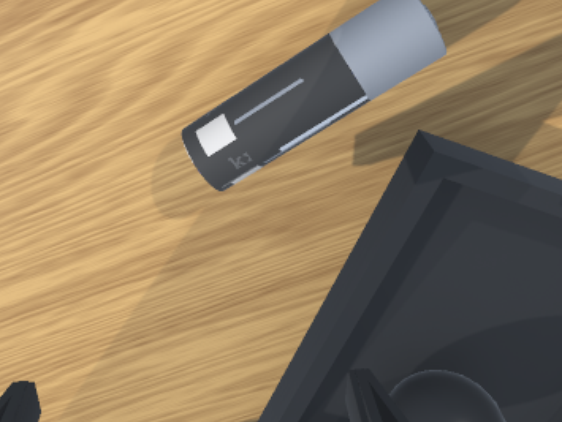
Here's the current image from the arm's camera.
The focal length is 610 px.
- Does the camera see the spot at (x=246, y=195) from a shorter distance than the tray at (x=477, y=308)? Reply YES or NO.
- YES
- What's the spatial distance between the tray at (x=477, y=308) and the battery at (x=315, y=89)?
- about 11.0 cm
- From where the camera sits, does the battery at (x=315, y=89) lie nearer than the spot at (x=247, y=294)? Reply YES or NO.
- YES
